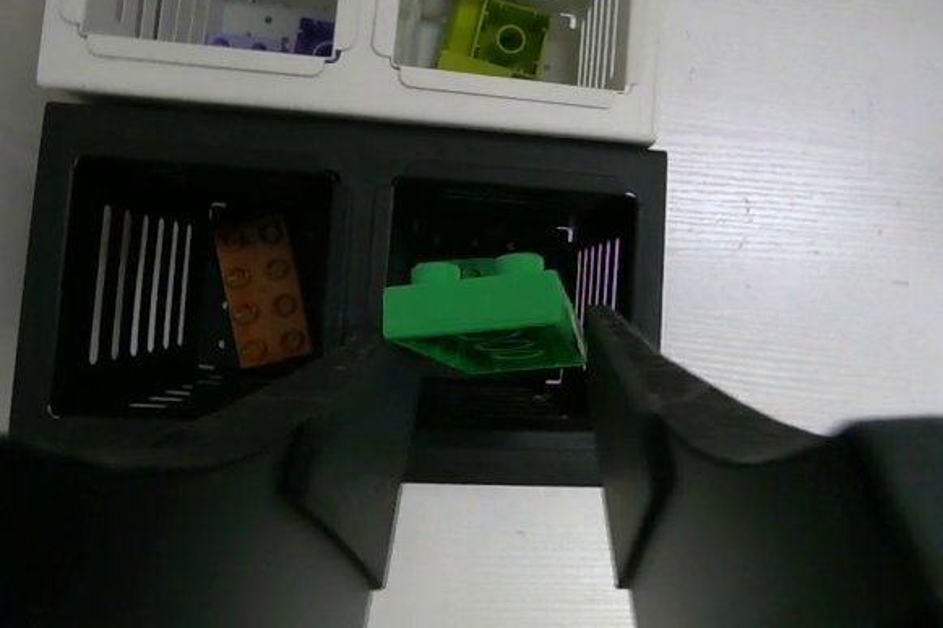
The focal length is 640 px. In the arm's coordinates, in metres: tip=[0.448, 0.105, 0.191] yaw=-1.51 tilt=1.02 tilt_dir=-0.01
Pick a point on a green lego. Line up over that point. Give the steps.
Green lego: at (495, 36)
Spot straight below the gripper: (499, 316)
Error right in the picture ≈ 0.008 m
Error up in the picture ≈ 0.128 m
Picture right, in the arm's axes = (cos(yaw), sin(yaw)) = (cos(-1.51), sin(-1.51)) = (0.061, -0.998)
Picture up, in the arm's axes = (-sin(yaw), cos(yaw)) = (0.998, 0.061)
Move = error right · picture right + error up · picture up = 0.008 · (0.061, -0.998) + 0.128 · (0.998, 0.061) = (0.128, 0.000) m
Target = tip + move = (0.448, 0.105) + (0.128, 0.000) = (0.576, 0.105) m
Length of the move = √(0.128² + 0.000²) = 0.128 m
Lined up before the move (within 0.02 m)? 0.128 ≥ 0.02, so no
